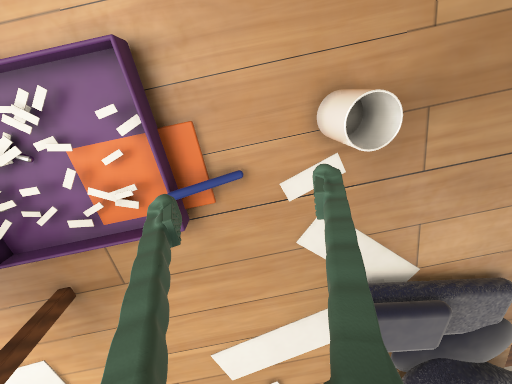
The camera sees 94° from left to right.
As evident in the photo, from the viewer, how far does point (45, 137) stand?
455mm

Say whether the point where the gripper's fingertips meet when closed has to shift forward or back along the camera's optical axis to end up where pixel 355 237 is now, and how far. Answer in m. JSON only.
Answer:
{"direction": "back", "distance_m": 0.081}

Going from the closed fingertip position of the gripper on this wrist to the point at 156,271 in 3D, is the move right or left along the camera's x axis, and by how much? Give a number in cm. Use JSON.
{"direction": "left", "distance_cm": 3.3}

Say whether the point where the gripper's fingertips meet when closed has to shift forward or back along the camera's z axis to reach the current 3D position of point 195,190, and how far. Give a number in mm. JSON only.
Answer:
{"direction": "forward", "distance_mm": 291}

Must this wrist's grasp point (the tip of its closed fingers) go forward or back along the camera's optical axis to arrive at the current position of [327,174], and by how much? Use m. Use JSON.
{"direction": "back", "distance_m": 0.022}

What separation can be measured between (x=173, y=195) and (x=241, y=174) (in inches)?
5.52

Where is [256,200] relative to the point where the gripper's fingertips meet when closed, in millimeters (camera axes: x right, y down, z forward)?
(9, 18, 365)

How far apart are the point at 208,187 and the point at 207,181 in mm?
12

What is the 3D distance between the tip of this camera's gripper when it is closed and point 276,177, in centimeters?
35.3

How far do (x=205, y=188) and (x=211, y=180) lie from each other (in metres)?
0.02

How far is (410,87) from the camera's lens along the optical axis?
1.530ft

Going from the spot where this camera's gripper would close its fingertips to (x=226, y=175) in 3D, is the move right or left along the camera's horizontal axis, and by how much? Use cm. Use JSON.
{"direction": "left", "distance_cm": 5.3}

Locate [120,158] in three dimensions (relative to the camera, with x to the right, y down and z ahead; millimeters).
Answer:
(-272, -67, 478)

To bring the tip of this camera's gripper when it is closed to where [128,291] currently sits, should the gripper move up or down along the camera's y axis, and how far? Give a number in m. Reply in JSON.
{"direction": "down", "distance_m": 0.035}

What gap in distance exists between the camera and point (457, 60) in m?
0.45

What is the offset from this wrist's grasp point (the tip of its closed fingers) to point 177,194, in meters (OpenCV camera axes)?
(-0.142, 0.003, 0.280)

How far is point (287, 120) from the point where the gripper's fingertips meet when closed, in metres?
0.34

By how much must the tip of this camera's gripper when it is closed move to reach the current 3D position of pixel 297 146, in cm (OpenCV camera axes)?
(9.4, -9.7, 32.4)

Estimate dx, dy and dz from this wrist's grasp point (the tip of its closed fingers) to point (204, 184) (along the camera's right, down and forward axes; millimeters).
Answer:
(-94, -16, 296)

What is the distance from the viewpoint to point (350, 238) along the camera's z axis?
9.3 cm
